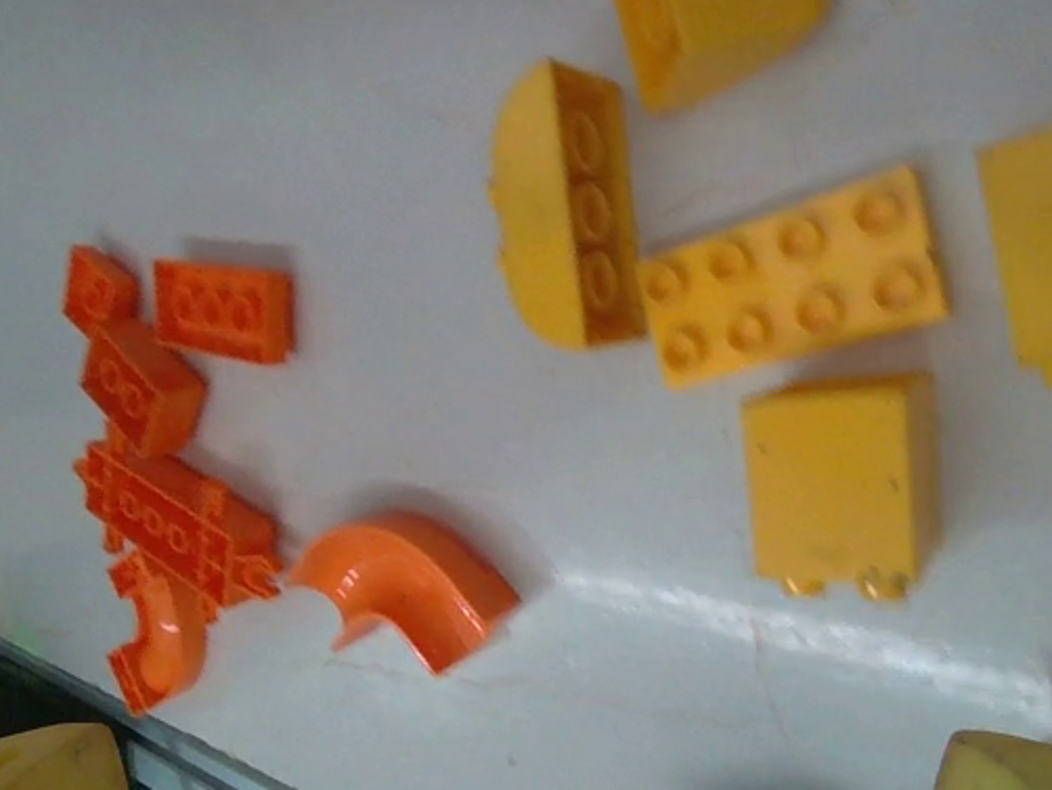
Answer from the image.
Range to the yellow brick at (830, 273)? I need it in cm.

17.3

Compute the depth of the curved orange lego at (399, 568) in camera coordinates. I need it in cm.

26.5

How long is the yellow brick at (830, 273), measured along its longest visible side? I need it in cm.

6.1

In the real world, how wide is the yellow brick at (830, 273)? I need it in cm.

3.1

